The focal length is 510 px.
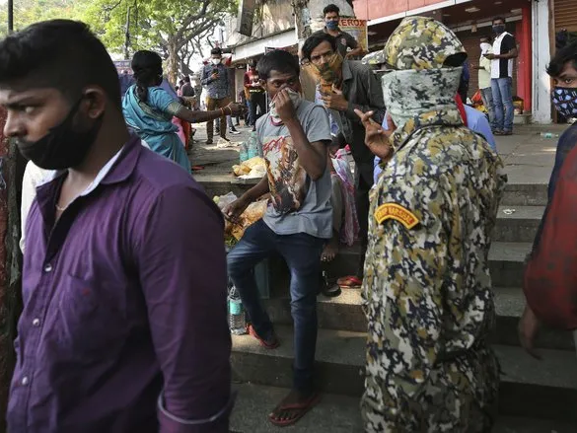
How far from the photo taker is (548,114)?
10.9 metres

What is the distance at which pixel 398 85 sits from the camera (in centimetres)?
177

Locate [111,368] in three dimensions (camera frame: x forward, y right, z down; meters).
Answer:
(1.16, -0.41, 0.35)

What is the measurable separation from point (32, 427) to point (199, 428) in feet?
1.38

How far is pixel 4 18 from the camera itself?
37.3 meters

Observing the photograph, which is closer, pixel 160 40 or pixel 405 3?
pixel 405 3

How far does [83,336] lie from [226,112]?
10.8ft

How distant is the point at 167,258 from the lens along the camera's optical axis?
1062 millimetres

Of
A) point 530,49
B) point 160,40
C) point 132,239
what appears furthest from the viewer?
point 160,40

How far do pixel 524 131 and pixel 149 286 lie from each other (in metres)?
9.46

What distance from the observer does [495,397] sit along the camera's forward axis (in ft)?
6.05

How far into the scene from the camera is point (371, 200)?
1.80 metres

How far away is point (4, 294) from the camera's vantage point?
3.10 meters

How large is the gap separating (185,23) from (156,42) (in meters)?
3.69

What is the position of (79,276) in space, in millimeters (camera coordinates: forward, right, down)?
(1126, -468, 135)

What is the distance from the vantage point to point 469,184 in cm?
168

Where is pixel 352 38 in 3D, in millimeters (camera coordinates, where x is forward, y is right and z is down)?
(5626, 712, -1972)

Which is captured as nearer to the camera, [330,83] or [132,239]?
[132,239]

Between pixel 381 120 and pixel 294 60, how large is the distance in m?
1.05

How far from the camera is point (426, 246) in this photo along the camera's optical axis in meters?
1.61

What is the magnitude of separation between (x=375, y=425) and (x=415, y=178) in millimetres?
855

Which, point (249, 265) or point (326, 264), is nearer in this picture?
point (249, 265)

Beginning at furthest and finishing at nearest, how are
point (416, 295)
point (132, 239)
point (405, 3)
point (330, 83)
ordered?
1. point (405, 3)
2. point (330, 83)
3. point (416, 295)
4. point (132, 239)
